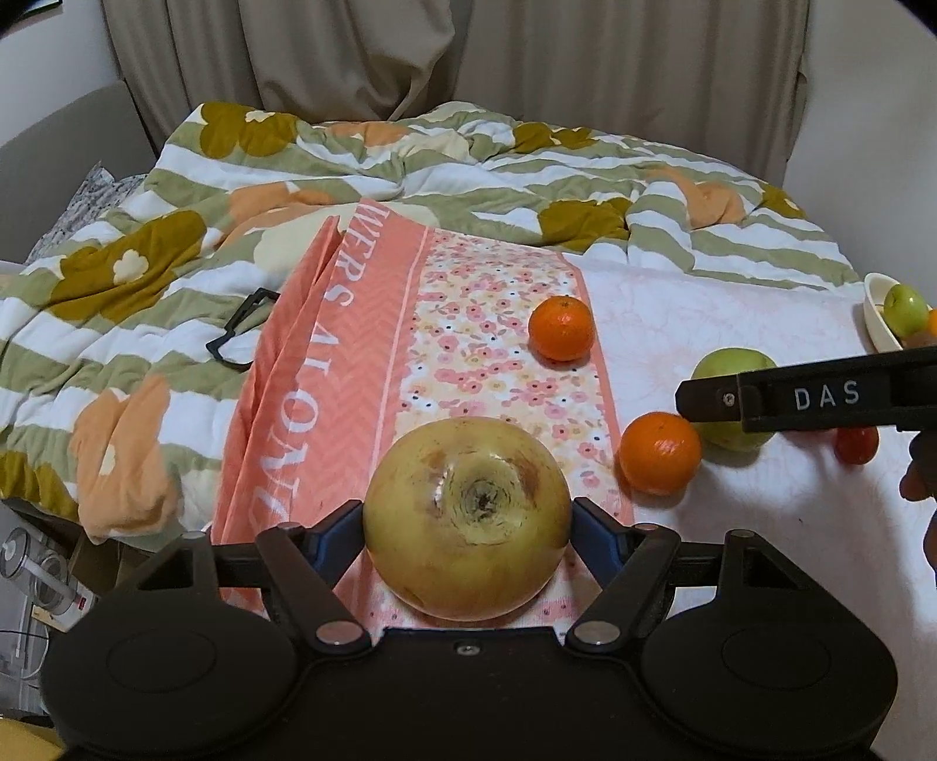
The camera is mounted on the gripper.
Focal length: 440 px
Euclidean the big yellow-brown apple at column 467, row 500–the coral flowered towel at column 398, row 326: 15 centimeters
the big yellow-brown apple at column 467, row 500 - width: 6 centimeters
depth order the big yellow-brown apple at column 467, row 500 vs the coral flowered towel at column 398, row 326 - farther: The coral flowered towel
